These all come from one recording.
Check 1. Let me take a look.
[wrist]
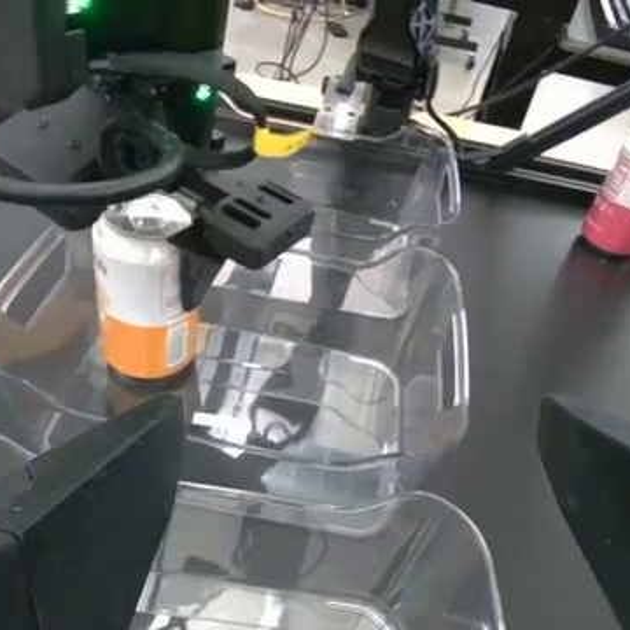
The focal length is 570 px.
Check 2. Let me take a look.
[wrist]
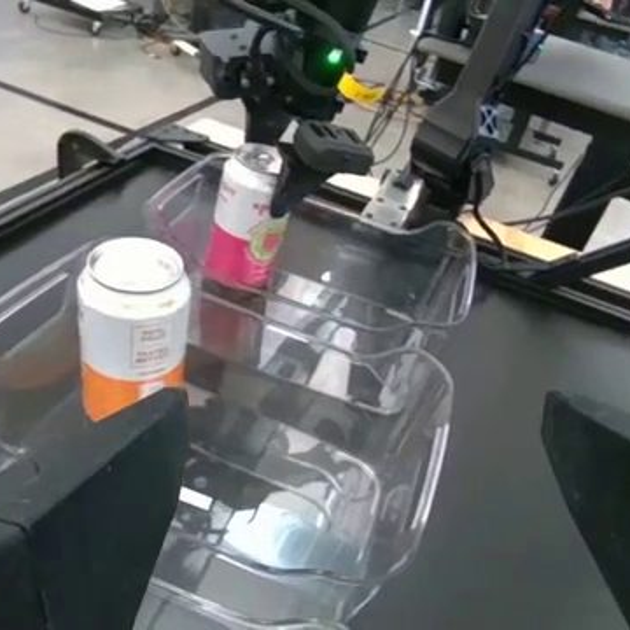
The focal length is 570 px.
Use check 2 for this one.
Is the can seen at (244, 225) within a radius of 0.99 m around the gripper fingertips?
Yes
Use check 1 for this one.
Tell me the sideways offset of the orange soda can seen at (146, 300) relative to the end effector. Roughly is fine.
0.12 m to the left to line up with the orange soda can seen at (146, 300).
